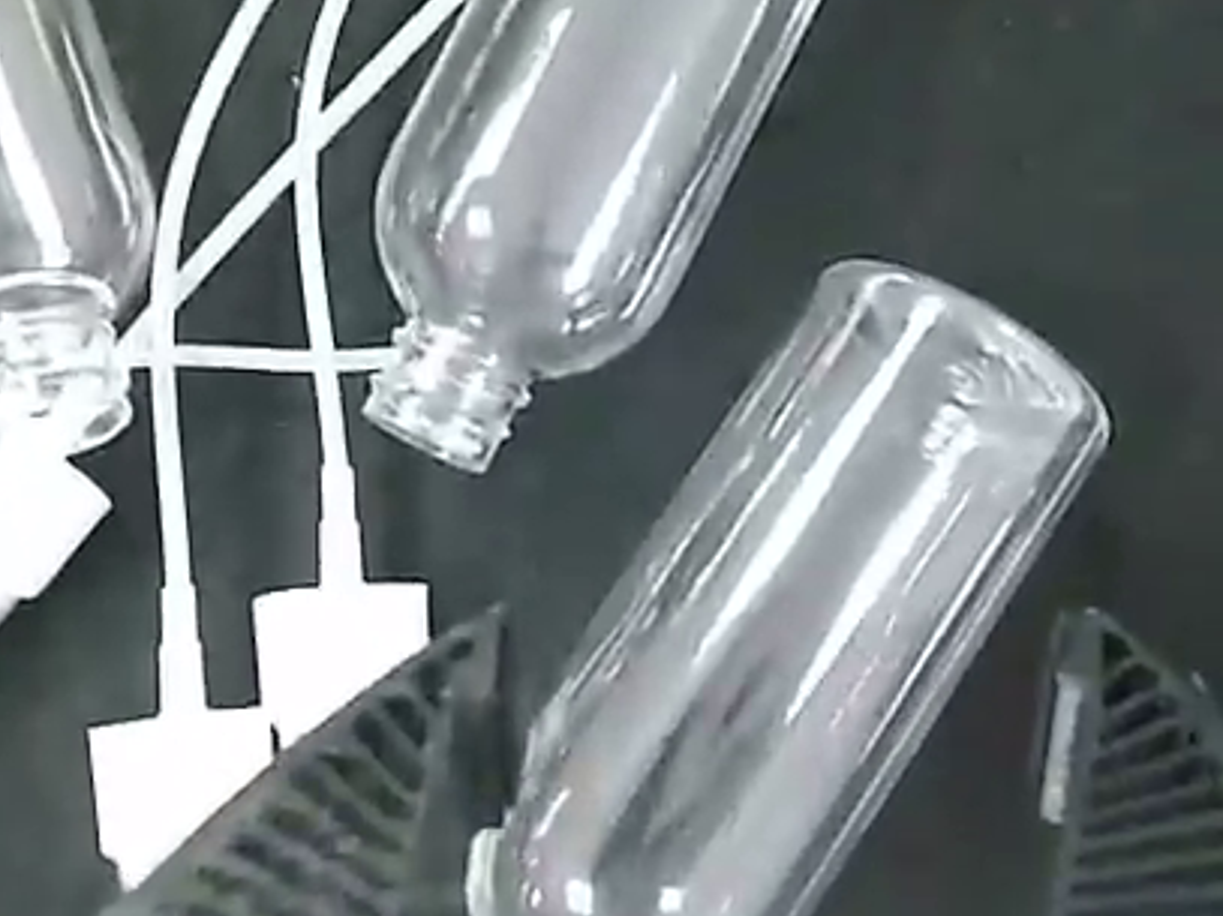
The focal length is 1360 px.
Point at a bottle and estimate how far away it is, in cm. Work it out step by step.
Location: (590, 103)
Opposite edges: (467, 14), (741, 151)
Apparent size = √((741 − 467)² + (151 − 14)²) = 306 px
Physical size ≈ 4.1 cm
Depth = focal length × physical size / apparent size = 1360 × 4.1 / 306 = 18.2 cm
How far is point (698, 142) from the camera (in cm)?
17.9
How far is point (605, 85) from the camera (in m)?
0.176
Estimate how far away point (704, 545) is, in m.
0.160
